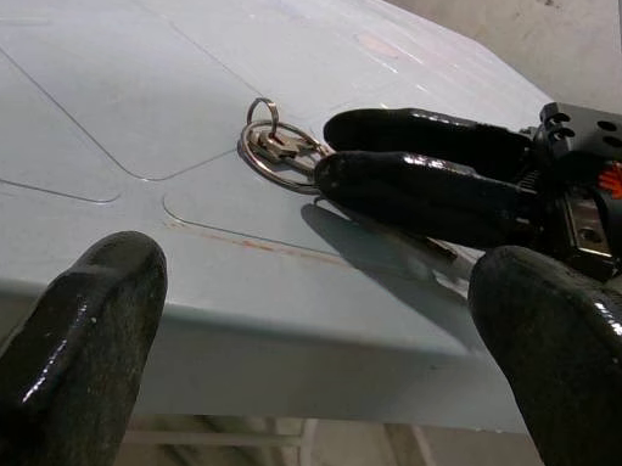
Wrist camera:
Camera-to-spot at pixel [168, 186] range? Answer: around 148 millimetres
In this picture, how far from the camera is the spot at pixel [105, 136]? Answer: around 159 millimetres
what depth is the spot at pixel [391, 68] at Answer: around 426 millimetres
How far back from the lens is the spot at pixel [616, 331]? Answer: around 68 millimetres
